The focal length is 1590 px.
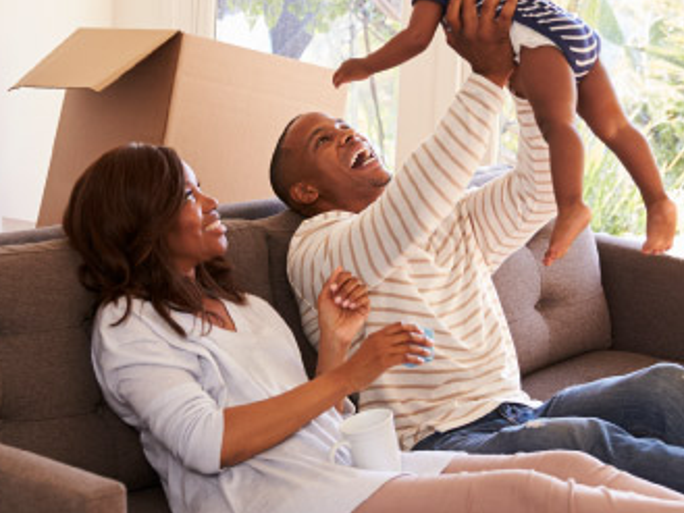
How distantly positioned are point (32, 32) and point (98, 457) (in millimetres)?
2488

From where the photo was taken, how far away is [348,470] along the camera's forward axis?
2329 millimetres

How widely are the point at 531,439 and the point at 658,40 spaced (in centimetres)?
241

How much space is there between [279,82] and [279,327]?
1.15 metres

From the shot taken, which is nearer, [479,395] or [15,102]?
[479,395]

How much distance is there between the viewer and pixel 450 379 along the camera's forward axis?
8.92ft

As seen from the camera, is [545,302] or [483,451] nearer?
[483,451]

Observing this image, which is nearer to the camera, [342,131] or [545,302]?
[342,131]

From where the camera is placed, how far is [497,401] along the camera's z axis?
2712 mm

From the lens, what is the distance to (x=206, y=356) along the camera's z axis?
7.77 ft

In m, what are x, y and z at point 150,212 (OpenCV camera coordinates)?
(-0.29, -0.07, 2.39)

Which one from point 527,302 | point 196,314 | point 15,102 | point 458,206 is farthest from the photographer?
point 15,102

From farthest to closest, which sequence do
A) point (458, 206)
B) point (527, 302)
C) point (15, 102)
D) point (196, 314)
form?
point (15, 102)
point (527, 302)
point (458, 206)
point (196, 314)

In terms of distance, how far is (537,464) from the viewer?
7.83 ft

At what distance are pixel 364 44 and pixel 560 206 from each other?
2.56 metres

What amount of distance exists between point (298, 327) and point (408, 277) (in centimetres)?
23

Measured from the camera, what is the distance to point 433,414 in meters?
2.69

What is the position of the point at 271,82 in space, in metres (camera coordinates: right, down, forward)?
(-0.16, -0.40, 3.60)

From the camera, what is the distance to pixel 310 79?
3.66 metres

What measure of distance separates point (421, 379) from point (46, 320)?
2.18 feet

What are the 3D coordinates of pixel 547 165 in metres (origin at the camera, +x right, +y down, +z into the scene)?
(0.35, -0.16, 2.70)

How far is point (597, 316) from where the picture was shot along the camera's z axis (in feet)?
11.8

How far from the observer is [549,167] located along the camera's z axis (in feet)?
8.80
